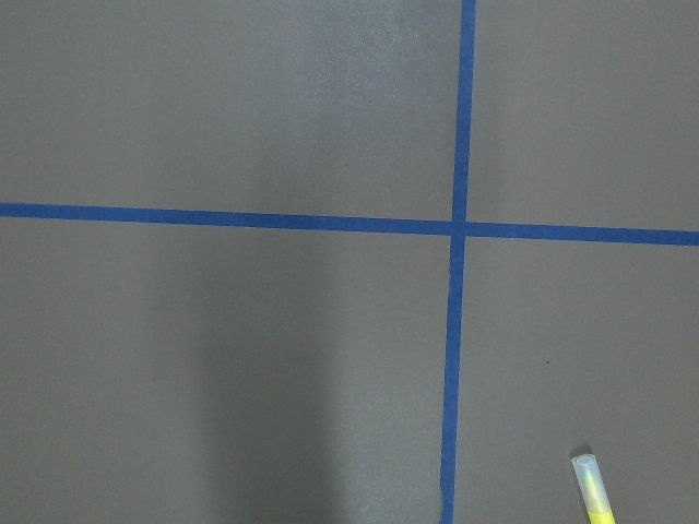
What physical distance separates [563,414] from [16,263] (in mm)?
402

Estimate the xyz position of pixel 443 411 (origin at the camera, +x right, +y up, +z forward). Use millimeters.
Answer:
(66, -105, 352)

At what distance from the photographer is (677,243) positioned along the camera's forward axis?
13.70 inches

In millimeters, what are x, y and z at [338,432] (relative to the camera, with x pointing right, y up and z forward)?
(-8, -121, 354)

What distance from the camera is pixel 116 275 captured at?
0.360 metres

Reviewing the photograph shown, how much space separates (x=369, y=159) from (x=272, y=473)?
0.231m

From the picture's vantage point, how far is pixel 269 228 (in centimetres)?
35.8

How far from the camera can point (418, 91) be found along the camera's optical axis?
0.355 m

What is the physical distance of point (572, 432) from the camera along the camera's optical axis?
0.349 m

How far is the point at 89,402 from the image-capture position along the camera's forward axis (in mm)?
359

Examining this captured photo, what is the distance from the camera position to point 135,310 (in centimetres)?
36.0

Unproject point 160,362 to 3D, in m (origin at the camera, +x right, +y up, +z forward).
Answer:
(-0.135, -0.073, 0.358)

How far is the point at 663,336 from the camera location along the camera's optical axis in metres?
0.348

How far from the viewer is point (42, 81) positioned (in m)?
0.364

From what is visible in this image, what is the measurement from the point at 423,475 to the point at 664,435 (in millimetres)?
169

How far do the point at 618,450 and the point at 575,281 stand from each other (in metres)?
0.121

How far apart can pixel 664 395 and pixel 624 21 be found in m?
0.263

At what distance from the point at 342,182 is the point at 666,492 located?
312 millimetres
